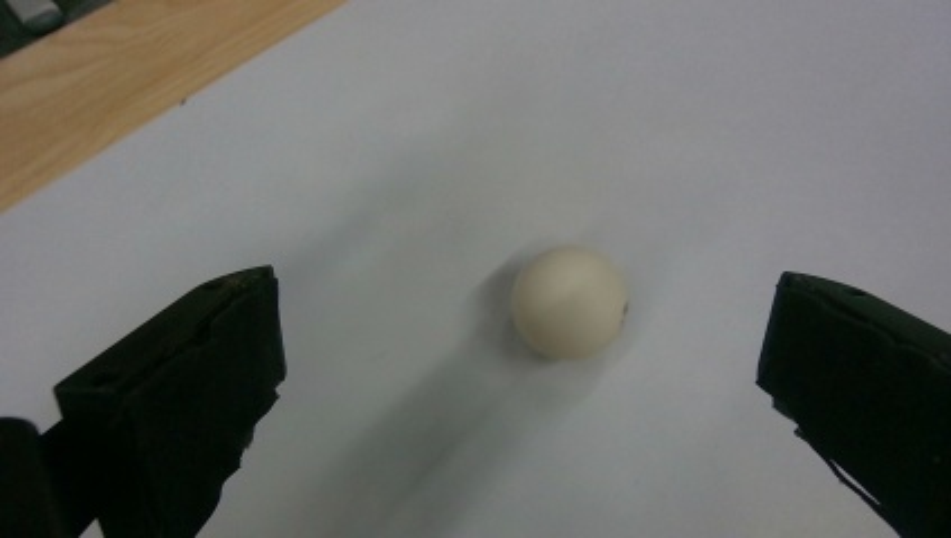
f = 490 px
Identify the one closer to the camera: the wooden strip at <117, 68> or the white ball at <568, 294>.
The closer one is the white ball.
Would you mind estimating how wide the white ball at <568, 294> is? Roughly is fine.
4 cm, roughly.
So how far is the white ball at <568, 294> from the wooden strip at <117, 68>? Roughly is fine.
Around 25 cm, point to point.
